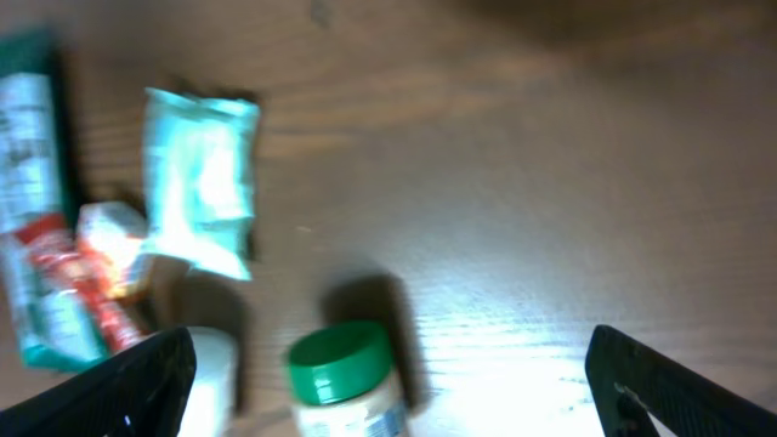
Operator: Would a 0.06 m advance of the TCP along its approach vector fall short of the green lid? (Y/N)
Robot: Y
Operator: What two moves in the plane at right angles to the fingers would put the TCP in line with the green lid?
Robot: 0.027 m to the left; 0.098 m down
